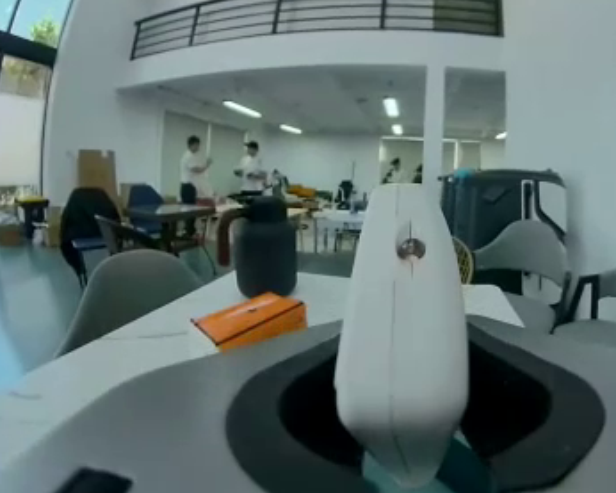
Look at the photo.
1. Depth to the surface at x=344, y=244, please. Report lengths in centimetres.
~365.0 centimetres.
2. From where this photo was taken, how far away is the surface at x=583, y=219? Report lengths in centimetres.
~103.6 centimetres.
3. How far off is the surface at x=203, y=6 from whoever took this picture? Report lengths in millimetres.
~3208 millimetres.
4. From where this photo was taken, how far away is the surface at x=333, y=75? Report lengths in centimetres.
~312.9 centimetres.
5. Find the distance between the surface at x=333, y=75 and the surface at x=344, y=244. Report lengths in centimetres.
~229.5 centimetres.
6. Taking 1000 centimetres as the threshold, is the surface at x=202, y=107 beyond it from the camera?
No.
